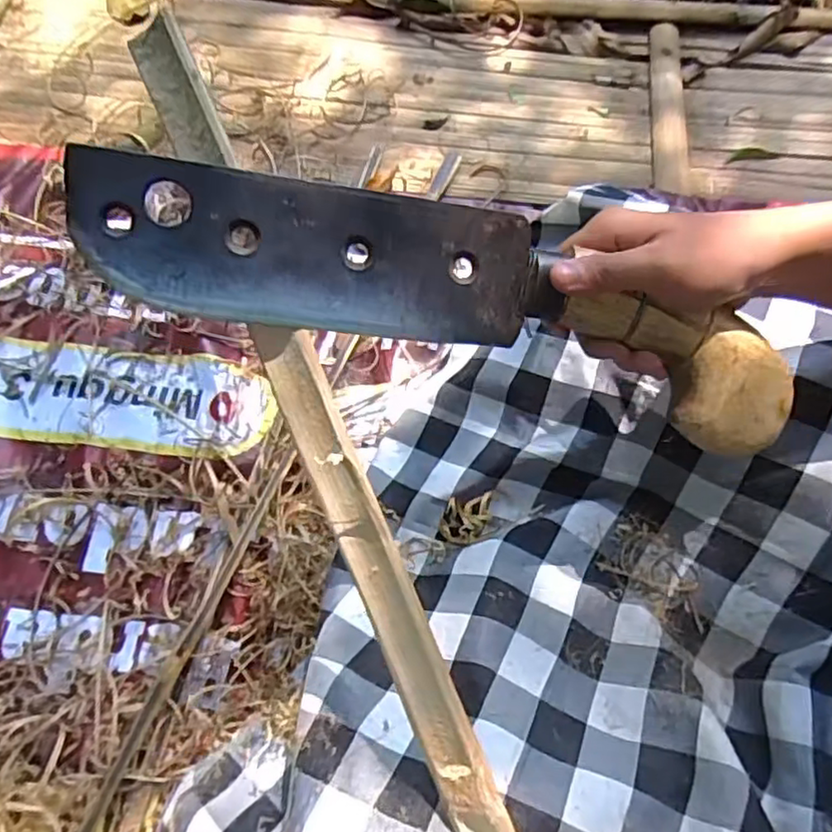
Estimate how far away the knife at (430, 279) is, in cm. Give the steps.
Opposite edges: (65, 193), (795, 387)
Actual size across the line of sight ≈ 39.8 cm
Size in pixels = sqrt((795 - 65)^2 + (387 - 193)^2) = 755 px
Focal length ≈ 650 px
Depth = focal length * actual size / size in pixels = 650 * 39.8 / 755 = 34.3 cm
